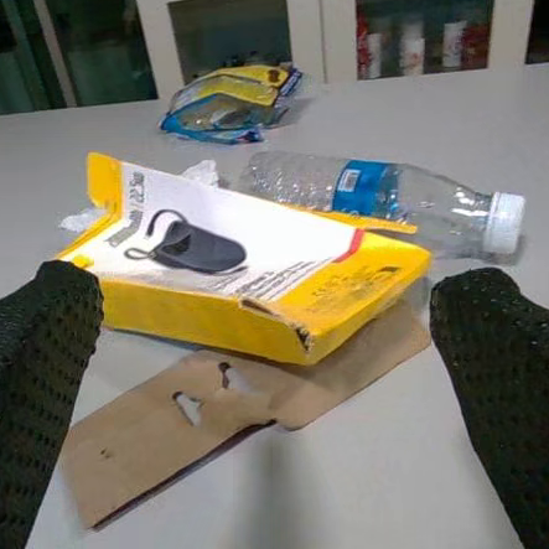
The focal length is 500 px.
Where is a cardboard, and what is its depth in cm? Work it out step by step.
Location: (138, 443)
Edges: (67, 476), (411, 312)
Size in the image = √((411 - 67)² + (476 - 312)²) = 381 px
Real size ≈ 15.9 cm
Depth = focal length · real size / size in the image = 500 · 15.9 / 381 = 20.9 cm
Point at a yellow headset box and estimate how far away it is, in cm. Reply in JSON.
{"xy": [314, 275], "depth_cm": 22.6}
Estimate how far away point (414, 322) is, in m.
0.22
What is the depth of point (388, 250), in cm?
23.8
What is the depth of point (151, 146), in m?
0.52
